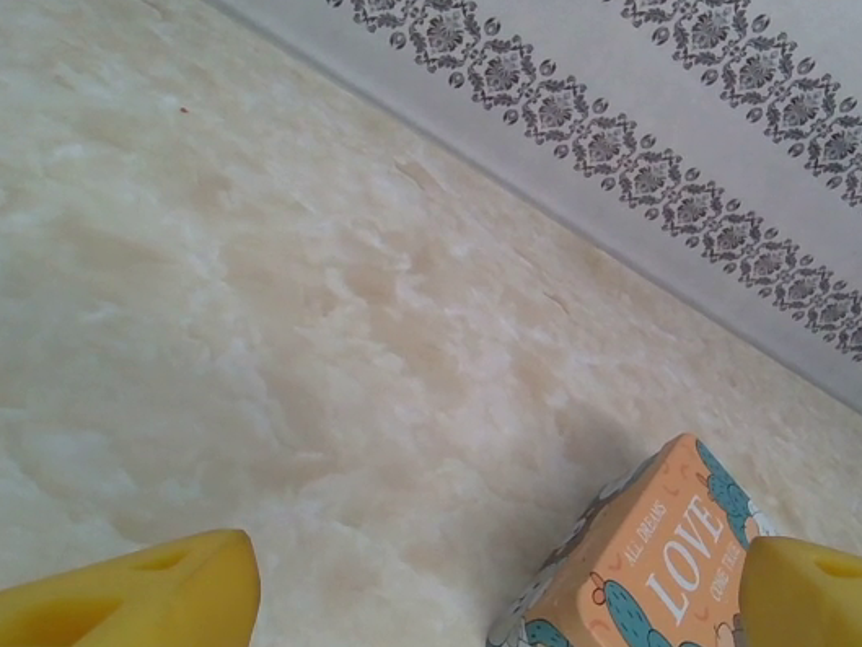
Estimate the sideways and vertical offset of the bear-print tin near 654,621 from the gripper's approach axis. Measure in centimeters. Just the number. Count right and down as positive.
+7, +17

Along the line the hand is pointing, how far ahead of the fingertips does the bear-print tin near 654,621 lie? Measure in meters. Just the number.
0.13

